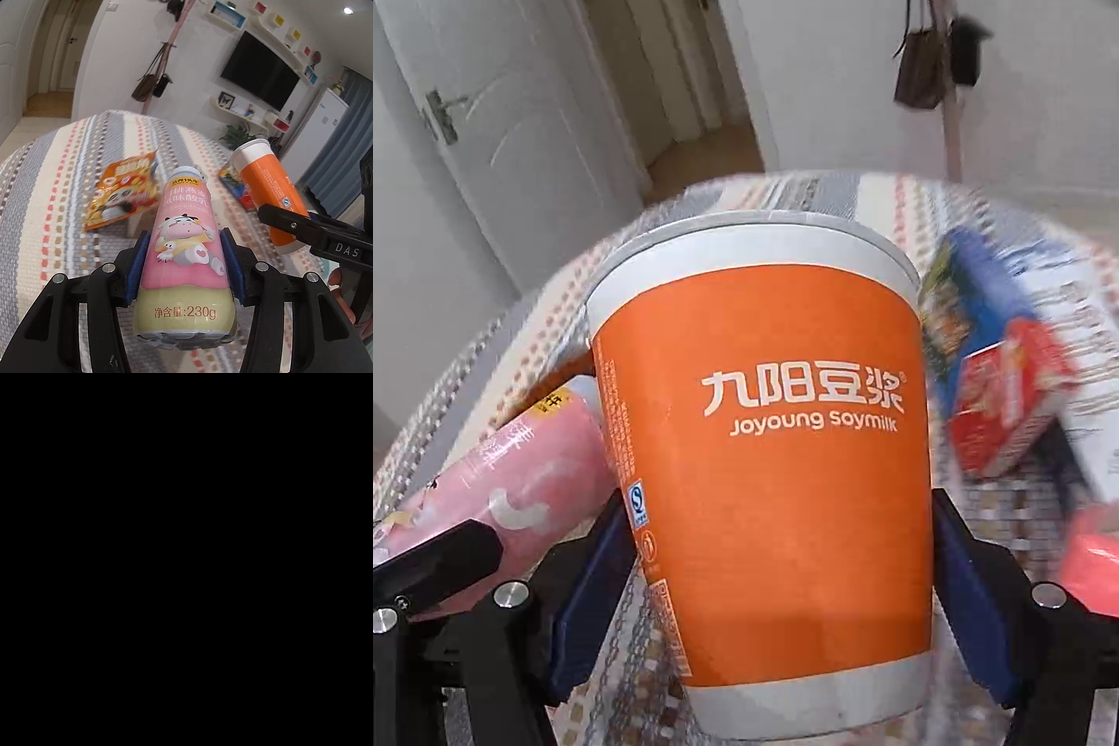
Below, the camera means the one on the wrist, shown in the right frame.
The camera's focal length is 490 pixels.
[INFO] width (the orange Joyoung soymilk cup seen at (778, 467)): 6.5 cm
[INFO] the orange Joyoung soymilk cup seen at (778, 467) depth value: 8.3 cm
